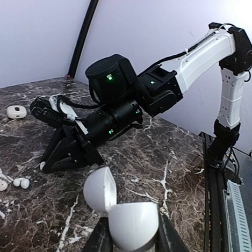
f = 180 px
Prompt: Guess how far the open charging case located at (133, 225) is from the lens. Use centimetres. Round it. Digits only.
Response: 7

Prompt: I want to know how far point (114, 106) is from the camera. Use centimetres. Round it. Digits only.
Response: 31

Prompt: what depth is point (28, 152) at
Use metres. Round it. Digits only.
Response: 0.33

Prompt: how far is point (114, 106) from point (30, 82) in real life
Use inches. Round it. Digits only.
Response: 20

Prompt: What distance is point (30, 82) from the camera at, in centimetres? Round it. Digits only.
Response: 65

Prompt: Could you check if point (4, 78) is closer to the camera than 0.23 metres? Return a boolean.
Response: false

